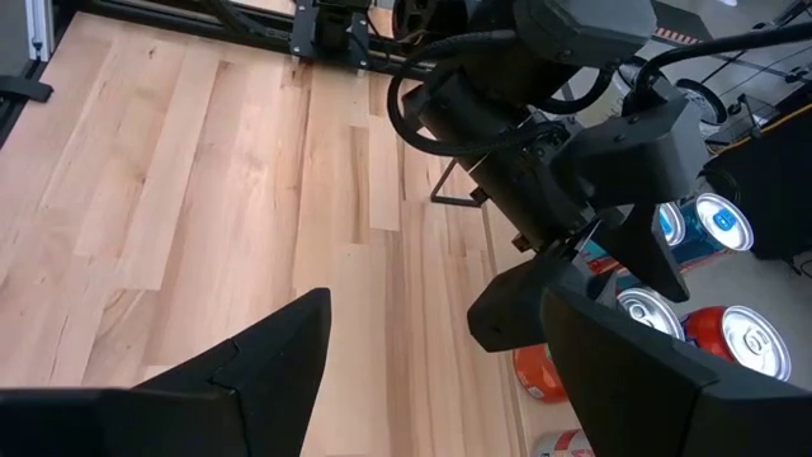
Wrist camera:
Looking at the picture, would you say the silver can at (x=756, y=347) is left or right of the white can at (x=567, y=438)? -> right
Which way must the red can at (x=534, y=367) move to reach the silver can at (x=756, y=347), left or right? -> right
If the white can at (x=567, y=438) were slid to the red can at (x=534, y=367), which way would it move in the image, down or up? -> up
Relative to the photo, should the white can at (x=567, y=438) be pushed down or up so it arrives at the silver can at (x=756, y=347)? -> up
